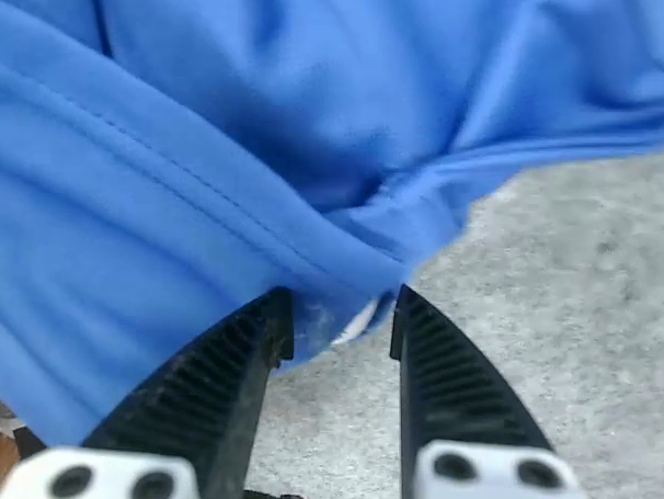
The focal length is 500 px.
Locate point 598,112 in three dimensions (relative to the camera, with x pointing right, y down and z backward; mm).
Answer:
(63, -32, -118)

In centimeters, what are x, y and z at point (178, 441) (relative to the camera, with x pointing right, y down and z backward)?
(-2.6, 3.2, -8.4)

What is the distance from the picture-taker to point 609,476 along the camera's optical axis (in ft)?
0.746

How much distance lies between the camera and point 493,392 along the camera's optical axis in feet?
0.307

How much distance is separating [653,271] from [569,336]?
34 mm

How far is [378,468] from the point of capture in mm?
229

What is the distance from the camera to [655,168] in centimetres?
12.3

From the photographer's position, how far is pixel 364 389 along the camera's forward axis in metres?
0.191

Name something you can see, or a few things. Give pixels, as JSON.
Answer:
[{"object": "blue shirt", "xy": [253, 126]}]

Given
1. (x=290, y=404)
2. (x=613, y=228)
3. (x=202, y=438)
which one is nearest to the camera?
(x=202, y=438)

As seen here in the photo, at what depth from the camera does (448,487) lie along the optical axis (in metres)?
0.074

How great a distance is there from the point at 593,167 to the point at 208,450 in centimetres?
10.8

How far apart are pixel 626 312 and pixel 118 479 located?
0.487ft

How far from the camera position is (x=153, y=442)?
0.274 ft

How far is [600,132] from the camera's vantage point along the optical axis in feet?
0.393

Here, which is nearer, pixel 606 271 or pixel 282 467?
pixel 606 271

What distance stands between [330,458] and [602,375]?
0.386 ft
